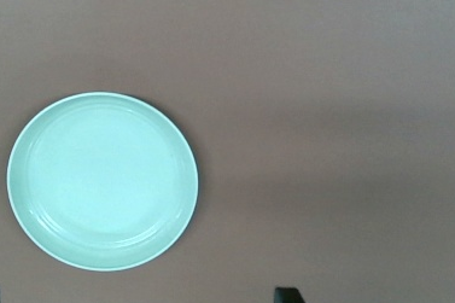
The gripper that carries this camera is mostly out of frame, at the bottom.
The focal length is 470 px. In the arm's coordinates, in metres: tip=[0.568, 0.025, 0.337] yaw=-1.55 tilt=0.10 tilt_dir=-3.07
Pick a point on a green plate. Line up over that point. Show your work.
Green plate: at (104, 181)
Where the gripper would land: (156, 119)
Gap right in the image ~ -0.058 m
Gap up in the image ~ -0.072 m
Image right, in the arm's axes = (cos(yaw), sin(yaw)) = (cos(-1.55), sin(-1.55)) = (0.021, -1.000)
Image up, in the arm's axes = (-sin(yaw), cos(yaw)) = (1.000, 0.021)
Move = gap right * image right + gap up * image up = -0.058 * (0.021, -1.000) + (-0.072) * (1.000, 0.021) = (-0.073, 0.056) m
Target = tip + move = (0.568, 0.025) + (-0.073, 0.056) = (0.495, 0.081) m
Distance to move = sqrt((-0.073)**2 + 0.056**2) = 0.092 m
Already lined up (within 0.02 m)? 0.092 >= 0.02, so no
